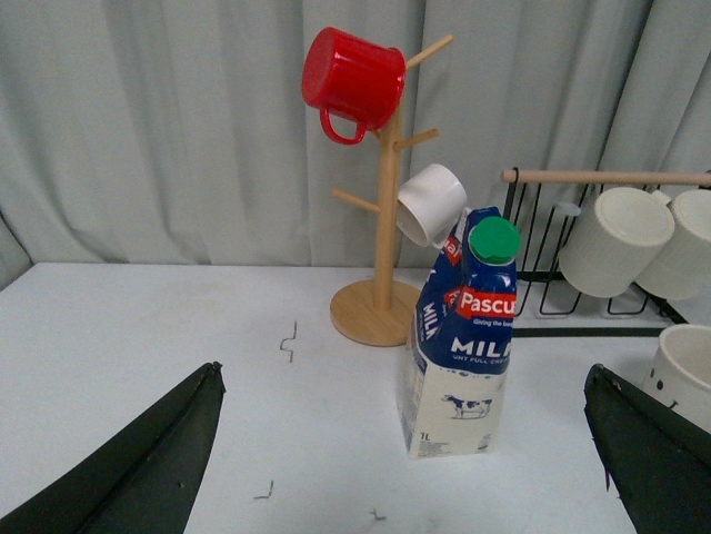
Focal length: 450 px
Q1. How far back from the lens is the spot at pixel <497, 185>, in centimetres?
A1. Approximately 55.2 centimetres.

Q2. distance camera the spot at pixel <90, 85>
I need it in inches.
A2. Approximately 18.7 inches.

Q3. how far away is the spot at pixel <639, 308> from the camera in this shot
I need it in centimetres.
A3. Approximately 55.8 centimetres.

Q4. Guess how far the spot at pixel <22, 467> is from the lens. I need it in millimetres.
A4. Approximately 359 millimetres.

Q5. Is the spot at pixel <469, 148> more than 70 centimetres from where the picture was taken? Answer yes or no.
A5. No.

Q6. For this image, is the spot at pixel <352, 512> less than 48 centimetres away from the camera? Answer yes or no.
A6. Yes.

